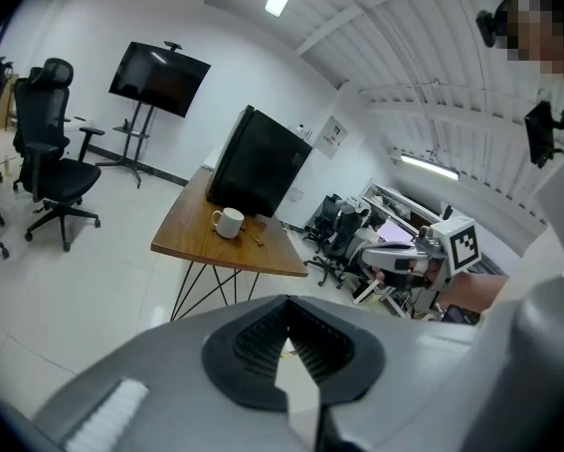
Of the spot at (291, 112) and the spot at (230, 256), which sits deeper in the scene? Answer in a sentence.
Given the spot at (291, 112) and the spot at (230, 256), the farther one from the lens is the spot at (291, 112).
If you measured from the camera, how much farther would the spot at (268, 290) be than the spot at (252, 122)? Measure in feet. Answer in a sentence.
The spot at (268, 290) sits deeper in the scene than the spot at (252, 122), by 2.8 feet.
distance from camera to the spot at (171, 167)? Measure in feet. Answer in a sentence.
The spot at (171, 167) is at a depth of 6.3 feet.
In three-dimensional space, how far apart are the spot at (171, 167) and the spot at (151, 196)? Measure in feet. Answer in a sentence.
The straight-line distance between the spot at (171, 167) and the spot at (151, 196) is 2.2 feet.
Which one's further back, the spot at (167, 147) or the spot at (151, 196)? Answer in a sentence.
Of the spot at (167, 147) and the spot at (151, 196), the more remote from the camera is the spot at (167, 147).
